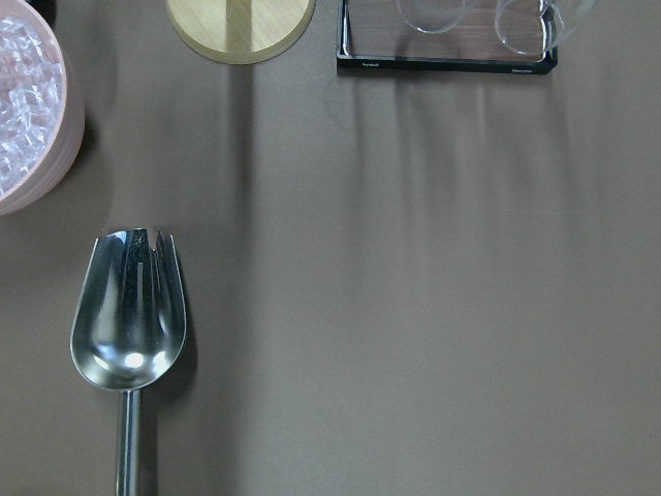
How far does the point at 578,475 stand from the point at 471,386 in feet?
0.401

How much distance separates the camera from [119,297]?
1.378 feet

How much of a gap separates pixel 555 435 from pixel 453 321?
13.5cm

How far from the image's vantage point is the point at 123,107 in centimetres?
47.0

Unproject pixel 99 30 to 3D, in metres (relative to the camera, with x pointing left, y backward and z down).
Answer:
(0.234, -0.479, -0.217)

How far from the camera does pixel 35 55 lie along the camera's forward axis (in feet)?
1.337

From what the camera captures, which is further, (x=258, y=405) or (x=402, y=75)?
(x=402, y=75)

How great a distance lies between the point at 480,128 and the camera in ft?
1.533

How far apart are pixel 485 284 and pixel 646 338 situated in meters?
0.155

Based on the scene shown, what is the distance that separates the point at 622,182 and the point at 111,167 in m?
0.494

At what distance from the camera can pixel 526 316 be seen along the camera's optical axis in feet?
1.458

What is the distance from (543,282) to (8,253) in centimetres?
50.6

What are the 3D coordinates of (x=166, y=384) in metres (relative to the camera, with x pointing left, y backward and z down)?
(0.151, -0.437, 0.127)

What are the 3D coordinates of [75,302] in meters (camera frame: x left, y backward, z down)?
(0.240, -0.447, 0.052)

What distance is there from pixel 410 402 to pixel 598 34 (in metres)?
0.409

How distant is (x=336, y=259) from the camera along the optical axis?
1.481 ft

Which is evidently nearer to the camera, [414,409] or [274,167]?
[414,409]

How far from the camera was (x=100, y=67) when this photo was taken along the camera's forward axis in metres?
0.475

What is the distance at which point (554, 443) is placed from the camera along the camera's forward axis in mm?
431

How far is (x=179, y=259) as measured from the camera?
0.452m
